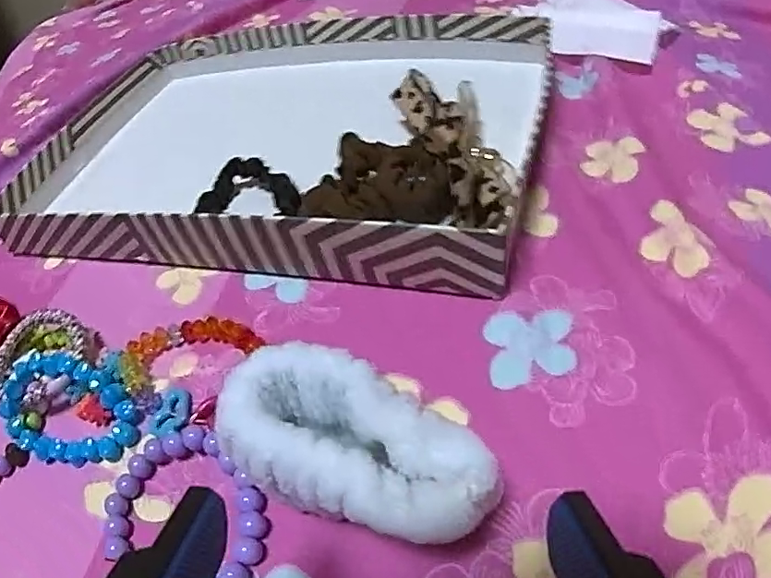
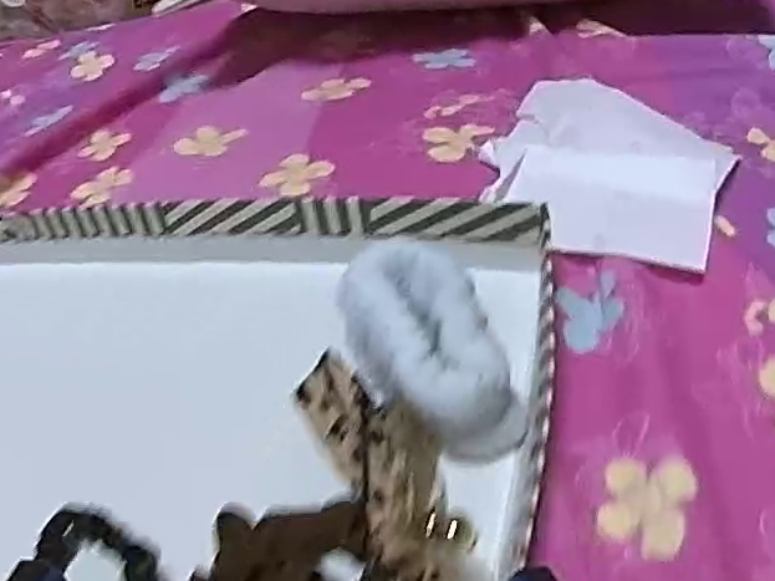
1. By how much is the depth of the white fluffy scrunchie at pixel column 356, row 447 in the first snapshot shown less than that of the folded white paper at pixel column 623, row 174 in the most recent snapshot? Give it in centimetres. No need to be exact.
17 centimeters.
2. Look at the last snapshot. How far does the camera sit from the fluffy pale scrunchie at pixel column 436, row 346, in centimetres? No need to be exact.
24 centimeters.
